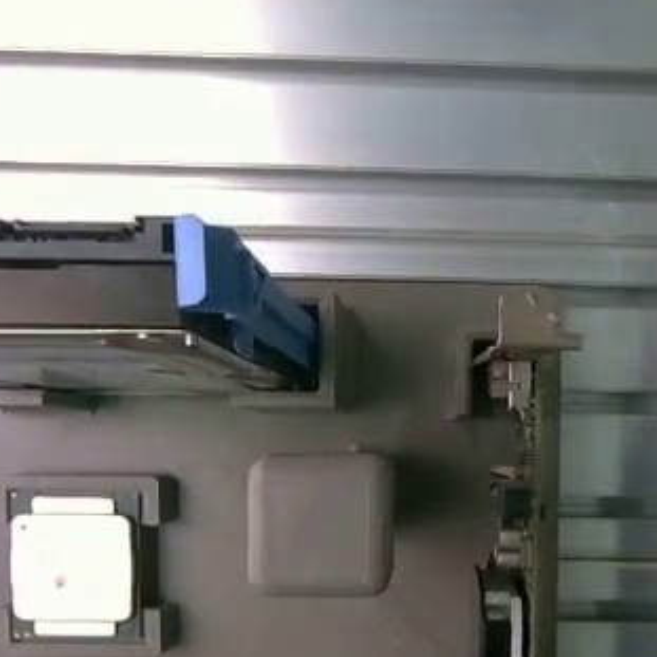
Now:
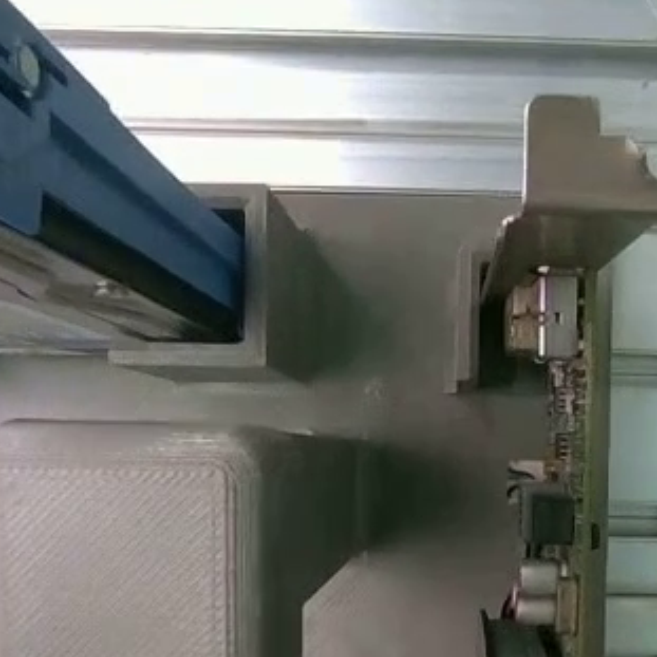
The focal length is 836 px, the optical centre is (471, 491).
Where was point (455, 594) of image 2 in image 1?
[456, 555]
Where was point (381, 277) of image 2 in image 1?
[402, 339]
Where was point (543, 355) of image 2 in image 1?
[511, 407]
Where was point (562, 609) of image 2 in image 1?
[523, 556]
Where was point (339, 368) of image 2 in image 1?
[373, 402]
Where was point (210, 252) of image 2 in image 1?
[304, 338]
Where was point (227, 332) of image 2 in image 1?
[305, 384]
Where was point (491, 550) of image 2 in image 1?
[479, 524]
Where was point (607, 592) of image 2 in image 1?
[559, 556]
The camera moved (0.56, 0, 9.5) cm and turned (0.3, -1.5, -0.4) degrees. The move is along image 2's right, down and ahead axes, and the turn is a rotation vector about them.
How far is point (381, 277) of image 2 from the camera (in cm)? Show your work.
Match in image 1: (402, 339)
Lens distortion: small
Corrected for the turn = (402, 339) rotated by (-0.3, 1.5, 0.4) degrees = (425, 343)
Parallax in y = 343 - 277 = 66 px
Pixels from centre = 343 - 491 = -148 px
Depth = (focal length * move down - pixels from centre * move ahead) / parallax = (836 * 0 - (-148) * 9.5) / 66 = (0 - (-1406)) / 66 = 1406 / 66 = 21.3 cm
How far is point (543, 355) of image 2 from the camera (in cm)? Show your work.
Match in image 1: (511, 407)
Lens distortion: small
Corrected for the turn = (511, 407) rotated by (-0.3, 1.5, 0.4) degrees = (534, 412)
Parallax in y = 412 - 355 = 57 px
Pixels from centre = 412 - 491 = -79 px
Depth = (focal length * move down - pixels from centre * move ahead) / parallax = (836 * 0 - (-79) * 9.5) / 57 = (0 - (-750.5)) / 57 = 750.5 / 57 = 13.2 cm
